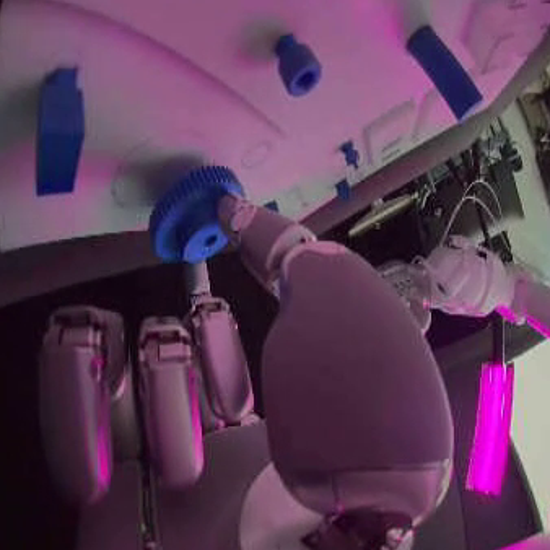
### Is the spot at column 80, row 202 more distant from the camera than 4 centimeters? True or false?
true

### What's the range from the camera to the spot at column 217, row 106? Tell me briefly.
Around 9.0 centimeters.

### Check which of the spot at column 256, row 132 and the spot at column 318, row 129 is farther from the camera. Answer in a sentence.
The spot at column 318, row 129, it's more distant.

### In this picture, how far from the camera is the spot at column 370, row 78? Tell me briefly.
10.7 centimeters from the camera.

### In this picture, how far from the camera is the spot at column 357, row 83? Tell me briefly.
Around 10.8 centimeters.

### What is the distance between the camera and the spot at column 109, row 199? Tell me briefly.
Depth: 10.1 centimeters.

